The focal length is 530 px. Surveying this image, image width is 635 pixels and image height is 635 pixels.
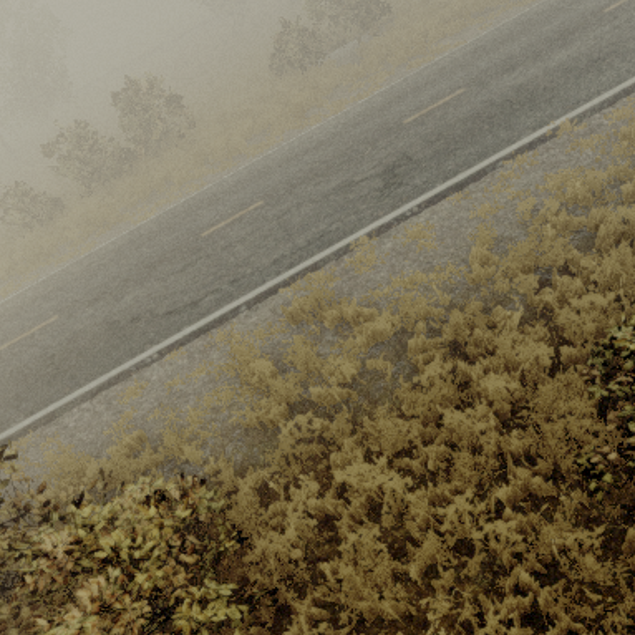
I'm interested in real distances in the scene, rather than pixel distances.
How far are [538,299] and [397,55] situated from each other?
1435 cm

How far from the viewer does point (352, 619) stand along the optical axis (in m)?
5.25

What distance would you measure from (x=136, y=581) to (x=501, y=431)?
4463mm

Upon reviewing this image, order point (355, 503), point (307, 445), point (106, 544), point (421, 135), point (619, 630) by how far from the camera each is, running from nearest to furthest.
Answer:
point (106, 544)
point (619, 630)
point (355, 503)
point (307, 445)
point (421, 135)

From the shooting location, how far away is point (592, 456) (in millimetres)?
5277

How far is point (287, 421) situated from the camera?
7.61m

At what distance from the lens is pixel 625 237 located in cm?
821

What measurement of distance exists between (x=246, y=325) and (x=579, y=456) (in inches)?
238

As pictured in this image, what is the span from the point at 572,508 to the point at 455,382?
216 cm

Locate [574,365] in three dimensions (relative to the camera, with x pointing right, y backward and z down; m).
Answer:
(3.19, -6.96, 0.64)

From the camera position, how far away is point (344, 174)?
42.7ft

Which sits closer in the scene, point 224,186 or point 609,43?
point 609,43

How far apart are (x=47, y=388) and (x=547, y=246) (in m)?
9.39

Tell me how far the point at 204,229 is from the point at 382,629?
34.7ft

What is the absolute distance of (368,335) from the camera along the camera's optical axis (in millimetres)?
8160

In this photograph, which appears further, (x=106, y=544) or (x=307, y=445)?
(x=307, y=445)

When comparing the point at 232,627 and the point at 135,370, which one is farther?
the point at 135,370

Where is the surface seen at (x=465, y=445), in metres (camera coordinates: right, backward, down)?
(1.64, -6.06, 1.47)

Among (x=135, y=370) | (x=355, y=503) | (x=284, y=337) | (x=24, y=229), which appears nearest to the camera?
(x=355, y=503)

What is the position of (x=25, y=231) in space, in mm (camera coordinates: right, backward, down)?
(-11674, -20586, -3392)

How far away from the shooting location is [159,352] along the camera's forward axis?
10.00m

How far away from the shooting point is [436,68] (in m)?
16.8

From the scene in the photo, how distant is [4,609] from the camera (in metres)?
4.57
